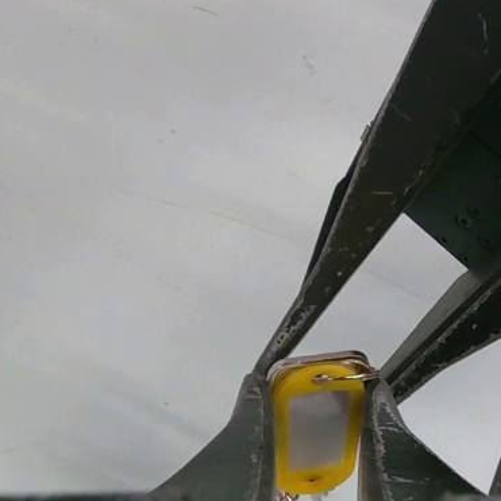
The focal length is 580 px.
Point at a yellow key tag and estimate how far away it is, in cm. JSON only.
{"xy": [318, 382], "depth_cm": 12.8}
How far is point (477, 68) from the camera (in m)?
0.121
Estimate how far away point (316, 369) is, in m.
0.130
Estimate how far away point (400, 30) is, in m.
0.550
